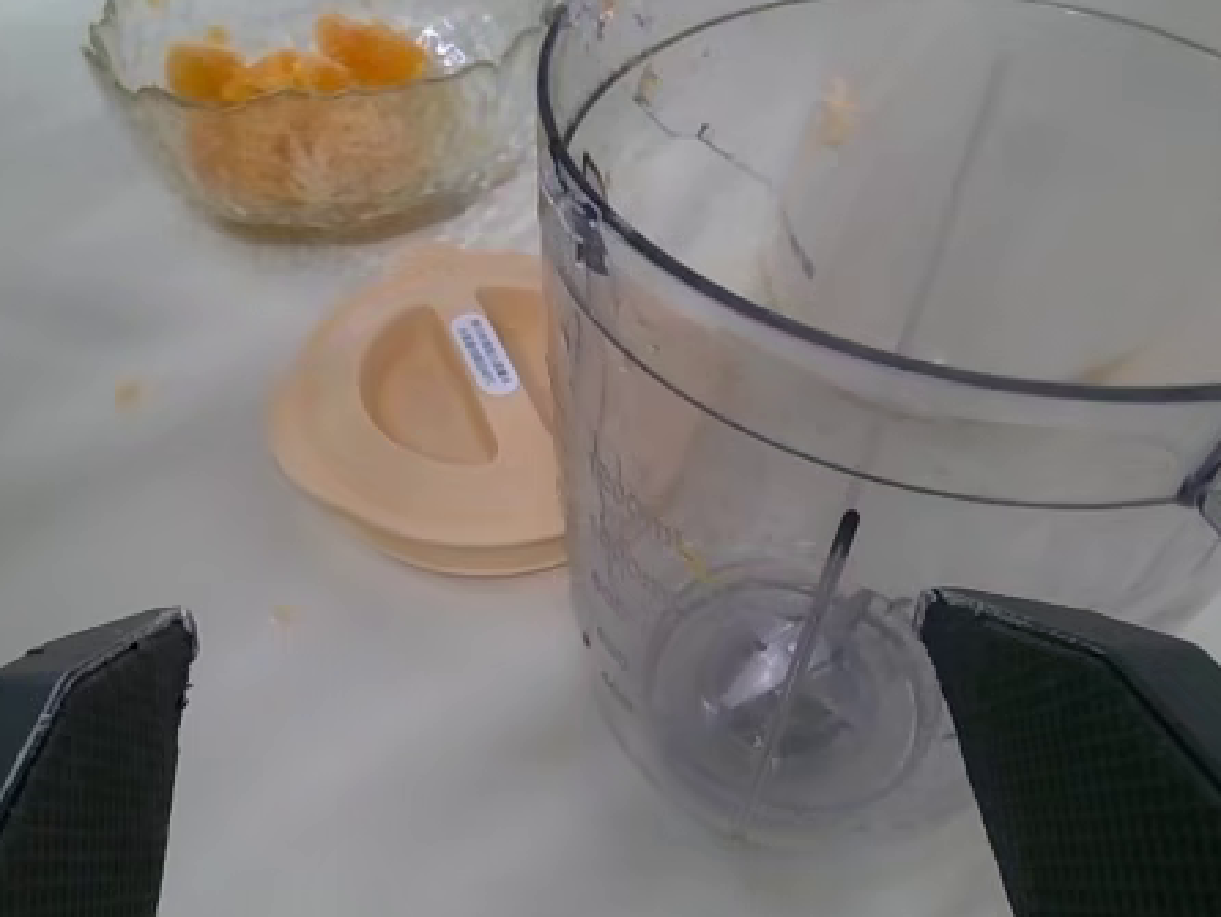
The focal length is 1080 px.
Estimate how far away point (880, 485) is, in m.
0.120
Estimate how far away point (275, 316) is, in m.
0.385
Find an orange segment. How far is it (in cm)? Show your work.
Location: (384, 56)
Endpoints: (315, 43), (425, 63)
Size in the image = sqrt((425 - 315)**2 + (63 - 43)**2) = 112 px
Actual size ~ 4.8 cm
Depth = focal length * actual size / size in the image = 1080 * 4.8 / 112 = 46.3 cm
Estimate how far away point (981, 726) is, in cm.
9.0
